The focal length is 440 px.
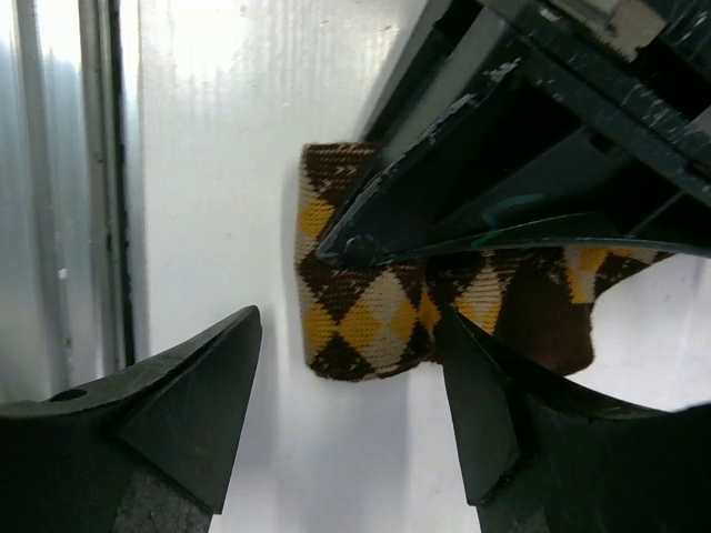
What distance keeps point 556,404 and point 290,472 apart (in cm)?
14.5

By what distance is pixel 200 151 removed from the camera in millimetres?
152

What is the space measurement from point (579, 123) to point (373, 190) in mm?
49

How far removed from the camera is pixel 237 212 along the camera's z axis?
0.518 feet

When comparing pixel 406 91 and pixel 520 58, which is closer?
pixel 520 58

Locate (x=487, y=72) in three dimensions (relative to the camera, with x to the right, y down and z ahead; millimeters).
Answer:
(22, -35, 79)

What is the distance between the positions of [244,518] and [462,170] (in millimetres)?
171

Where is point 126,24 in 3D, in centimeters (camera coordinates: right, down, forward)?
(-7.8, -7.8, 14.1)

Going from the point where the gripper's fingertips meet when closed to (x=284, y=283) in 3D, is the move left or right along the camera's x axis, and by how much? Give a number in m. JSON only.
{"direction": "left", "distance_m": 0.025}

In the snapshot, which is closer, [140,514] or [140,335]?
[140,514]

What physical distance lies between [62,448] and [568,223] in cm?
11.7

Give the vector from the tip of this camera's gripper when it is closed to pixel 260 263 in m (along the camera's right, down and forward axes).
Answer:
(-0.033, -0.019, 0.014)

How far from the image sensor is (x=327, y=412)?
18.0cm

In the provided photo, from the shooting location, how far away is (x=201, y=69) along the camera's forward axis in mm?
146

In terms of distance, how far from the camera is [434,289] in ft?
0.531

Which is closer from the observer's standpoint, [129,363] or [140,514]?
[140,514]

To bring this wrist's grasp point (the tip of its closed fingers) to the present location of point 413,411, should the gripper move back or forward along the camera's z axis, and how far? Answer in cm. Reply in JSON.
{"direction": "forward", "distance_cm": 3.6}

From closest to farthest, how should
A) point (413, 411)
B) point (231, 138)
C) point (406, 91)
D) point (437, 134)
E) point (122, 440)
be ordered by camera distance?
point (122, 440) < point (437, 134) < point (406, 91) < point (231, 138) < point (413, 411)

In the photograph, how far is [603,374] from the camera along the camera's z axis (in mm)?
195

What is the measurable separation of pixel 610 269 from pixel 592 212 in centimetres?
7.2

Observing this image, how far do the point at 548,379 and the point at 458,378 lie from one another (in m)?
0.036

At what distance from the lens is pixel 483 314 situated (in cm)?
16.5

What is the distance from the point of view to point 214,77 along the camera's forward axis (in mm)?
148

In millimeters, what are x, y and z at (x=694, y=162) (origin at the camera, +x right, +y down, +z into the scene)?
(67, -21, 88)

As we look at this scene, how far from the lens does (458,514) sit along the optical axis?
20.0 centimetres

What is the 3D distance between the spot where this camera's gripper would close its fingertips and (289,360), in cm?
3.9

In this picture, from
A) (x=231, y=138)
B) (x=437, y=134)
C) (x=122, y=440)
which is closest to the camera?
(x=122, y=440)
